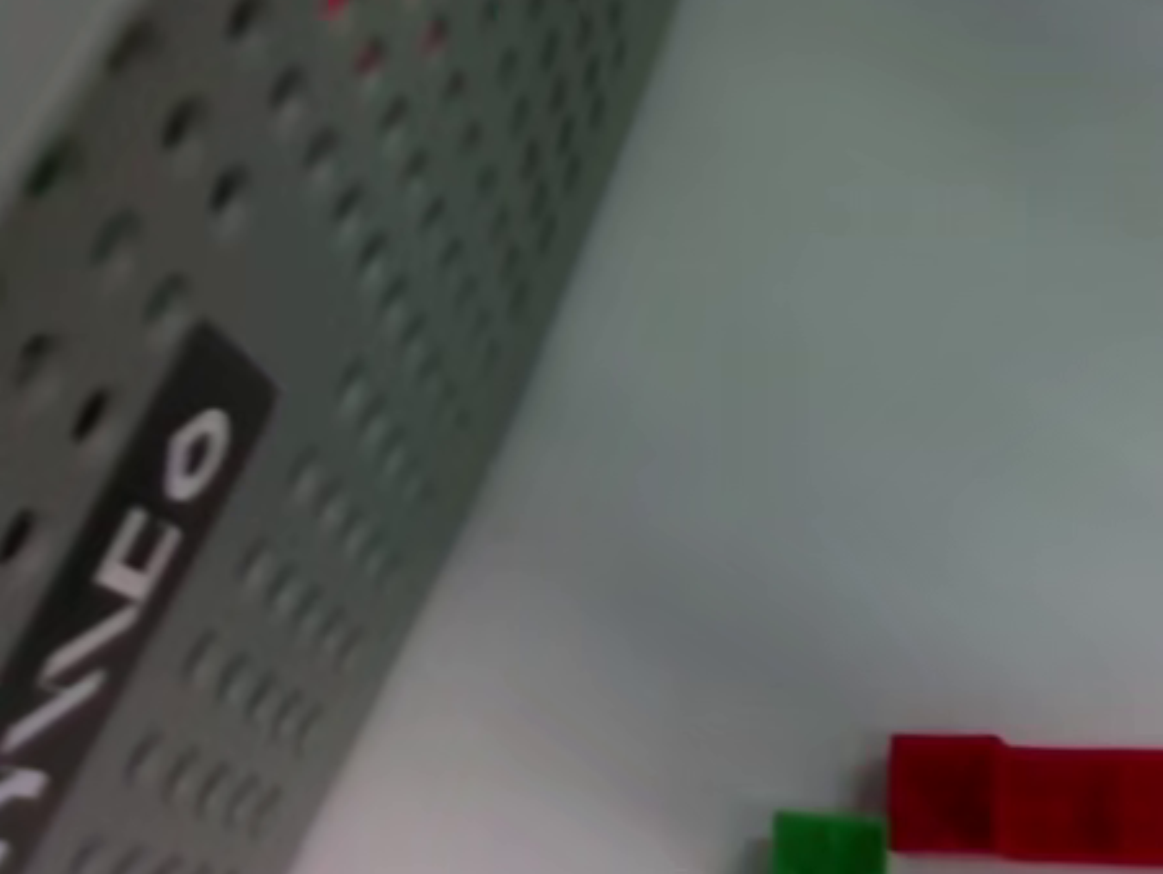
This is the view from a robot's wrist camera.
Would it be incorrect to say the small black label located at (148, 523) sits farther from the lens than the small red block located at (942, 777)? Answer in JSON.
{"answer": "yes"}

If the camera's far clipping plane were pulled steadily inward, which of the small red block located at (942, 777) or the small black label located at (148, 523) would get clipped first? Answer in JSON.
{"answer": "the small red block"}

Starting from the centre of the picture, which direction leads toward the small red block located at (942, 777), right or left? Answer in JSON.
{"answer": "right"}

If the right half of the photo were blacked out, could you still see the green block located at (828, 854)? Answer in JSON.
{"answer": "no"}

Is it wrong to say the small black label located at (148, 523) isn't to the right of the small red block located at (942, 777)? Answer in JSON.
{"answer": "no"}

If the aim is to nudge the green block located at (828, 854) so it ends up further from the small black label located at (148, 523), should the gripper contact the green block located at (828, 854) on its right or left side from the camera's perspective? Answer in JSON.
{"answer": "left"}

